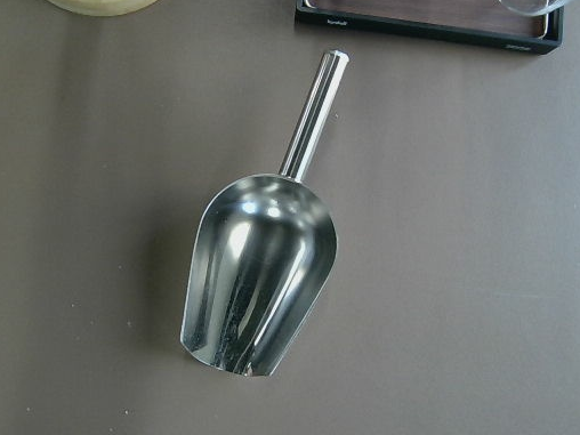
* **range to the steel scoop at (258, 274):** 37.6 centimeters
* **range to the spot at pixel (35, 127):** 39.5 centimeters
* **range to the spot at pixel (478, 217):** 41.9 centimeters
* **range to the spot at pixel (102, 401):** 37.4 centimeters
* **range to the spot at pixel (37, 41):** 40.4 centimeters
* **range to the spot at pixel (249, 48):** 42.0 centimeters
